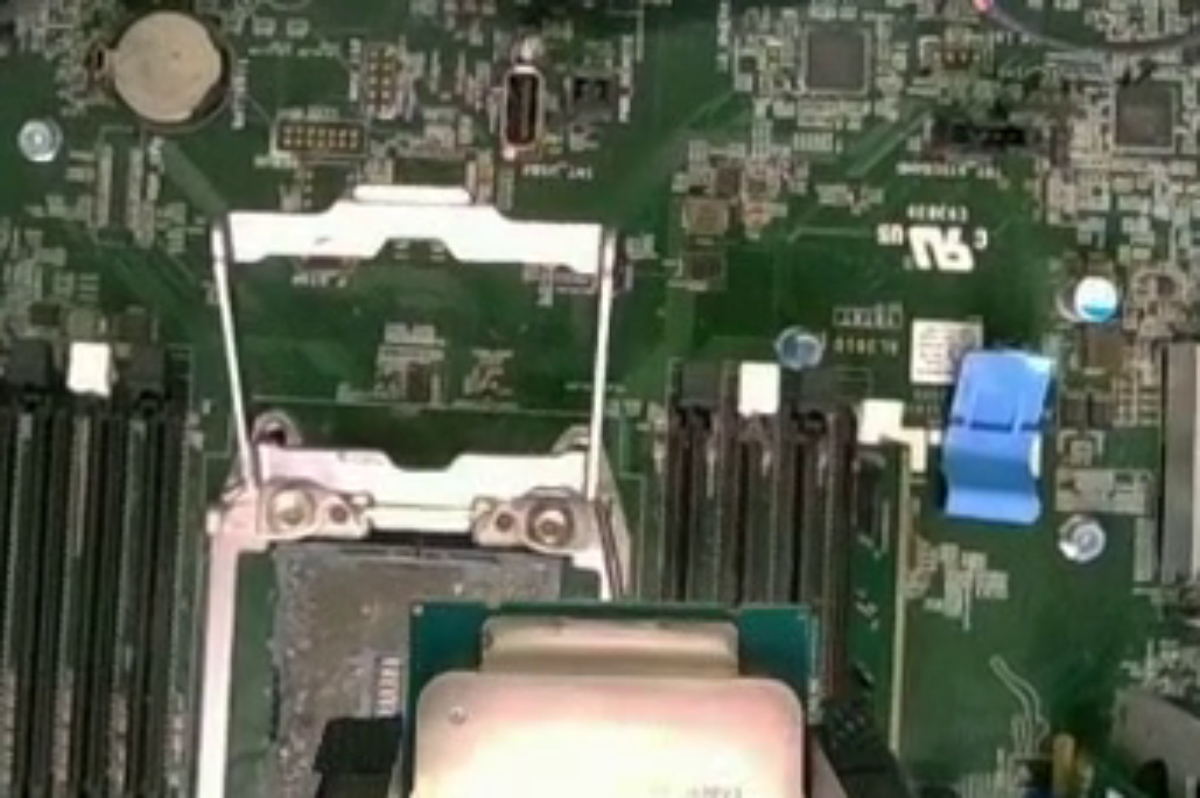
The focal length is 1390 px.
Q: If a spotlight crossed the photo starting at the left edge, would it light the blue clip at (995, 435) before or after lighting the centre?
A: After
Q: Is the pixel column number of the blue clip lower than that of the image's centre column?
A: No
